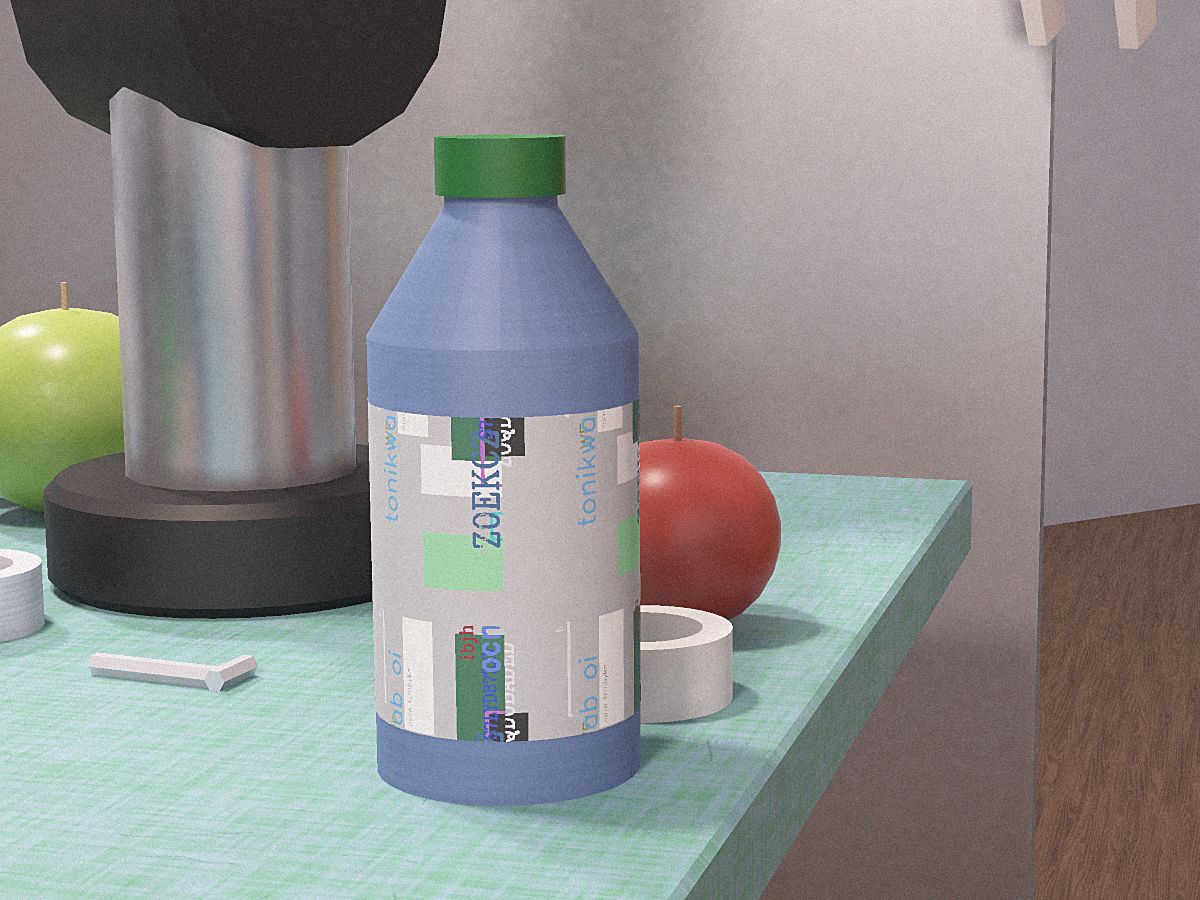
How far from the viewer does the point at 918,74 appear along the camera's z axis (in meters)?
1.063

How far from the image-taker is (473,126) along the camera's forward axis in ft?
3.707

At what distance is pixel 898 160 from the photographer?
1.073 m

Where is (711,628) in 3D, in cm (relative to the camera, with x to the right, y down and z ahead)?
(2.9, 4.7, 58.4)

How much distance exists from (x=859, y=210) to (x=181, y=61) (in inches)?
19.74

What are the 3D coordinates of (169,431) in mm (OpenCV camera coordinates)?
(-133, -6, 695)

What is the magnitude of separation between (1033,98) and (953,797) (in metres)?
0.345

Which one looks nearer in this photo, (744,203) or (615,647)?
(615,647)

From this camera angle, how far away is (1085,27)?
428.6 centimetres

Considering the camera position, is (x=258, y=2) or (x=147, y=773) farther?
(x=258, y=2)

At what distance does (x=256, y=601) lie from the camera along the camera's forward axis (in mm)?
674

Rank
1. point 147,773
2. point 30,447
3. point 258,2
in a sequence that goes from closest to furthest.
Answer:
1. point 147,773
2. point 258,2
3. point 30,447

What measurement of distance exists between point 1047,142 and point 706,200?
16.7cm

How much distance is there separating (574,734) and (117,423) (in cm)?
35.5

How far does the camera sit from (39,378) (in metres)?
0.801

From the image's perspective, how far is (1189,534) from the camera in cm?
432.2

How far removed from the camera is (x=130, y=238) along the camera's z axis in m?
0.693

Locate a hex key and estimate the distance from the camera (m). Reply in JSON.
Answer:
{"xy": [174, 670], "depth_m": 0.604}
